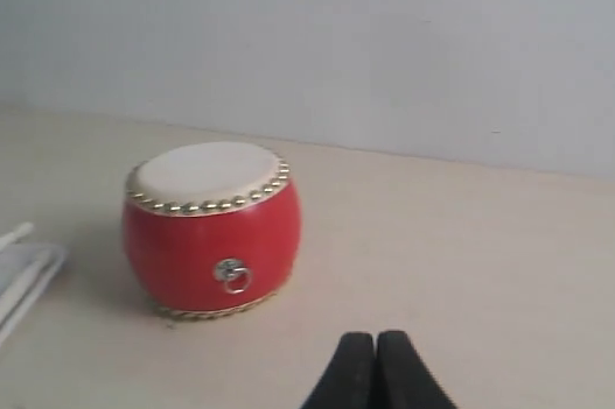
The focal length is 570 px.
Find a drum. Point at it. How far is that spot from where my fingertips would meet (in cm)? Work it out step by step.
Where the fingertips would meet: at (375, 376), depth ≈ 12.0 cm
Drum: at (210, 207), depth ≈ 39.6 cm
Ahead = object depth − fingertip depth = 39.6 − 12.0 = 27.6 cm
Right of the fingertips ≈ -11.0 cm
Down from the fingertips ≈ -3.9 cm
Total distance = √(ahead² + right² + down²) = √(27.6² + (-11.0)² + (-3.9)²) = 30.0 cm
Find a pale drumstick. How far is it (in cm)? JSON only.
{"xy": [26, 228], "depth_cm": 54.6}
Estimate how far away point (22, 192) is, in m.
0.650
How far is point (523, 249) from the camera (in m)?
0.531
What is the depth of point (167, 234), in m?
0.395
